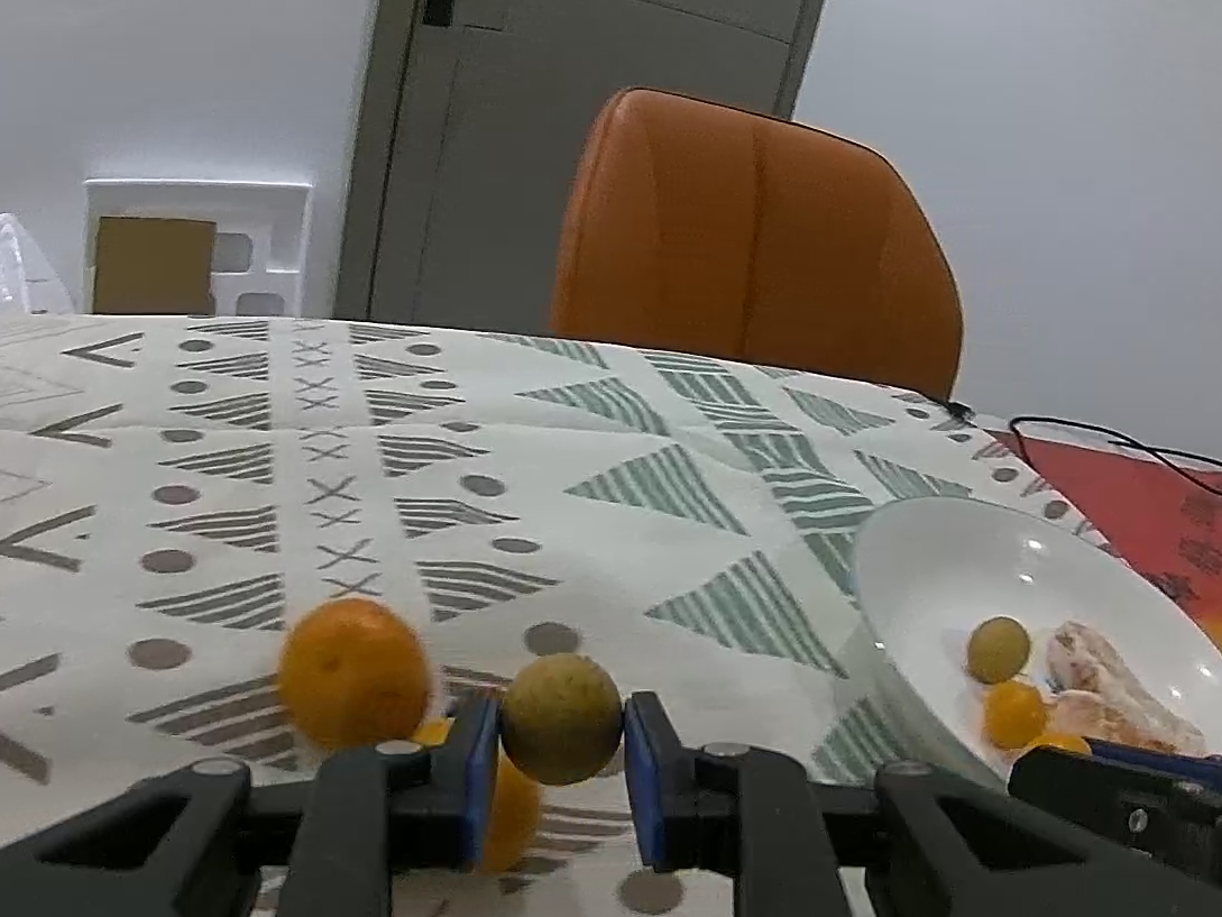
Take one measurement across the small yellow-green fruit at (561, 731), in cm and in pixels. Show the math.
Physical span ~ 2.4 cm
Opposite edges: (561, 653), (561, 786)
Apparent span = 786 - 653 = 133 px
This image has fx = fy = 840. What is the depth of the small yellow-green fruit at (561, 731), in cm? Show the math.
Depth = focal length * physical span / apparent span = 840 * 2.4 / 133 = 15.2 cm
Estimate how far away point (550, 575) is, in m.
0.301
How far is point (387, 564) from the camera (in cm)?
28.5
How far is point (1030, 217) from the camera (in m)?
1.057
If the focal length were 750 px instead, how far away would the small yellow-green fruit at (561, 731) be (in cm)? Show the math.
Depth = focal length * physical span / apparent span = 750 * 2.4 / 133 = 13.5 cm
